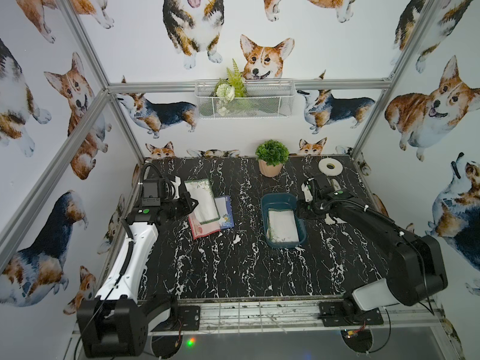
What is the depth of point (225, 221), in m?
0.986
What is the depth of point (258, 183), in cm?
113.1
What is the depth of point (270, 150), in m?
1.020
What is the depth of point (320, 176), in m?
0.704
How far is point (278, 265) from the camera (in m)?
0.867
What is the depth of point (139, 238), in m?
0.505
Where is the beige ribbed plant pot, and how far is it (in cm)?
(270, 171), 109.6 cm
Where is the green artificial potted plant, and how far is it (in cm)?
(273, 152), 101.8 cm
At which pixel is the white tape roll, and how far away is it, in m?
(322, 166), 1.194 m
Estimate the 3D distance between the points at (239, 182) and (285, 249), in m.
0.393
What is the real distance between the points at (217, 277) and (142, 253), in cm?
42.9
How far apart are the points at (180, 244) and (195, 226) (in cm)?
9.5
